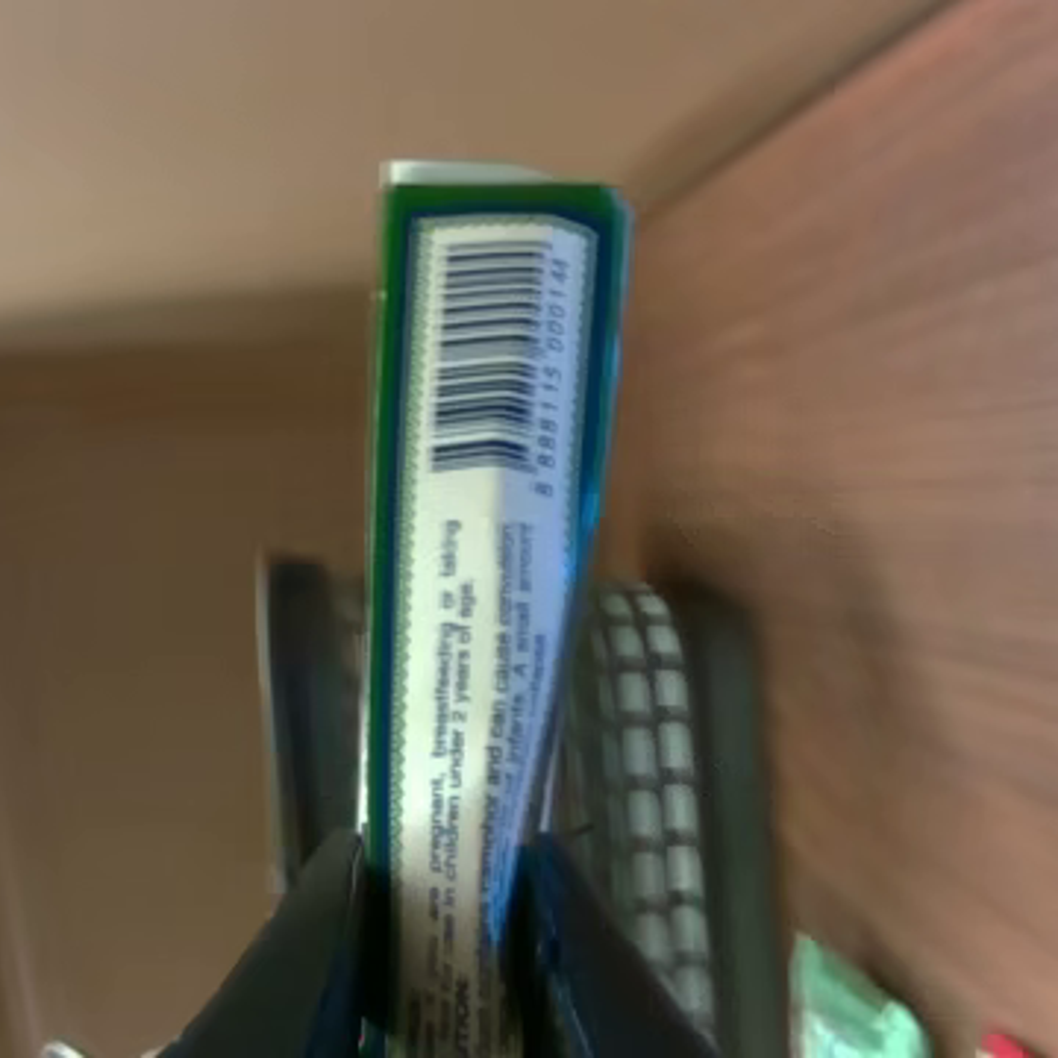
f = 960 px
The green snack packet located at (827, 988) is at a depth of 17.2 in.
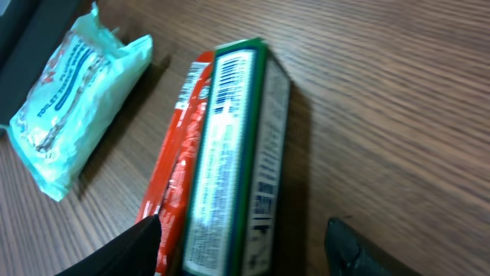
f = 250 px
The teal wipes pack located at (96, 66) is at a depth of 6.1 in.
